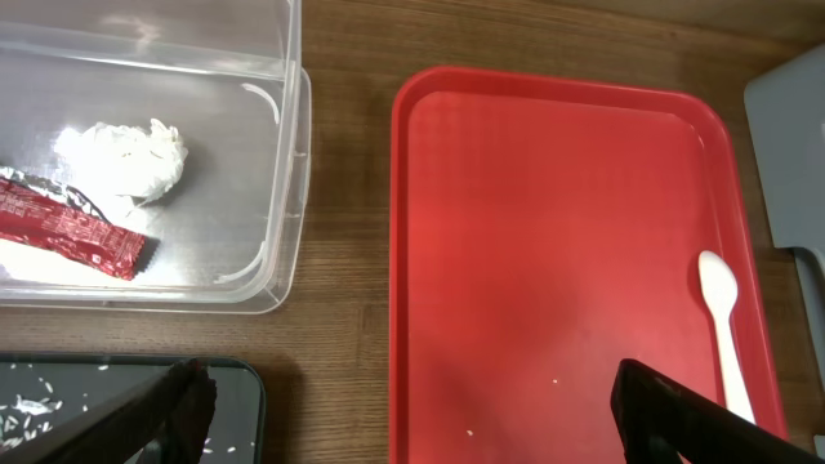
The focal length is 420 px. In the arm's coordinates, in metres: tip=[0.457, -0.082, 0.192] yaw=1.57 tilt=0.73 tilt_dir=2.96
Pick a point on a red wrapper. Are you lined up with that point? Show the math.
Red wrapper: pixel (71, 231)
Where the gripper would land if it went straight down: (362, 354)
Error right in the picture ≈ -0.185 m
Error up in the picture ≈ 0.073 m
Picture right, in the arm's axes = (cos(yaw), sin(yaw)) = (cos(1.57), sin(1.57)) = (0.001, 1.000)
Picture up, in the arm's axes = (-sin(yaw), cos(yaw)) = (-1.000, 0.001)
Move = error right * picture right + error up * picture up = -0.185 * (0.001, 1.000) + 0.073 * (-1.000, 0.001) = (-0.073, -0.185) m
New position = tip + move = (0.457, -0.082) + (-0.073, -0.185) = (0.384, -0.267) m
Distance to move = sqrt((-0.073)^2 + (-0.185)^2) = 0.199 m
Lined up (within 0.02 m)? 0.199 >= 0.02, so no
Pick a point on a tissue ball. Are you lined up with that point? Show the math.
Tissue ball: pixel (123, 154)
Where the gripper would land if it went straight down: (362, 354)
Error right in the picture ≈ -0.156 m
Error up in the picture ≈ 0.121 m
Picture right, in the arm's axes = (cos(yaw), sin(yaw)) = (cos(1.57), sin(1.57)) = (0.001, 1.000)
Picture up, in the arm's axes = (-sin(yaw), cos(yaw)) = (-1.000, 0.001)
Move = error right * picture right + error up * picture up = -0.156 * (0.001, 1.000) + 0.121 * (-1.000, 0.001) = (-0.121, -0.156) m
New position = tip + move = (0.457, -0.082) + (-0.121, -0.156) = (0.336, -0.238) m
Distance to move = sqrt((-0.121)^2 + (-0.156)^2) = 0.197 m
Lined up (within 0.02 m)? 0.197 >= 0.02, so no
